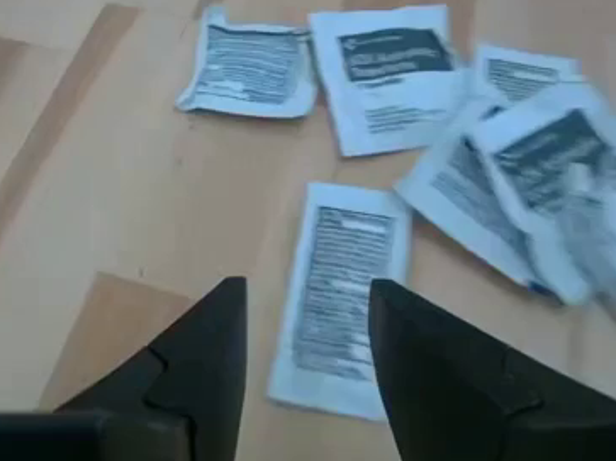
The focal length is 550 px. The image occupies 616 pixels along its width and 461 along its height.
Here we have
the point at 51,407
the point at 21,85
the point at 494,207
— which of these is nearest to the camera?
the point at 51,407

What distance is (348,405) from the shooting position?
14.1cm

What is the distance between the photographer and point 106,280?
154 millimetres

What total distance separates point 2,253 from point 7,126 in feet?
0.155

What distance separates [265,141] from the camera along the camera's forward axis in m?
0.174

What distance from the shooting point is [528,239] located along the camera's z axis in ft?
0.516

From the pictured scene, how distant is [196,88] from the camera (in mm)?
180

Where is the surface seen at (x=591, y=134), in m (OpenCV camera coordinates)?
(0.084, -0.029, 0.170)

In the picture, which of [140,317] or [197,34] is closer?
[140,317]

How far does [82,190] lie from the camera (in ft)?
0.543

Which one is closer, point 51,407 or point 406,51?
point 51,407

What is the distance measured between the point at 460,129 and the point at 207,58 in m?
0.087

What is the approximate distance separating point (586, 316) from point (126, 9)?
182mm

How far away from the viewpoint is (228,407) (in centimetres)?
8.1

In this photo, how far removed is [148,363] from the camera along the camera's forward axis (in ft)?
0.227

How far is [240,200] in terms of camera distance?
16.5cm

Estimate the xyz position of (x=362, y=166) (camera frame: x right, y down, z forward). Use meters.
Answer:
(0.016, -0.020, 0.170)

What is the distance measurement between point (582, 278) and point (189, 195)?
11.2 cm

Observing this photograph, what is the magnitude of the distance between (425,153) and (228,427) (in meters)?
0.112

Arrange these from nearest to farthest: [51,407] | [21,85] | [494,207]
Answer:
[51,407], [494,207], [21,85]

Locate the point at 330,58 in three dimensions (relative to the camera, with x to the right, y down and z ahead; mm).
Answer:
(7, -59, 185)

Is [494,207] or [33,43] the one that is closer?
[494,207]

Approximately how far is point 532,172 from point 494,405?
115 millimetres
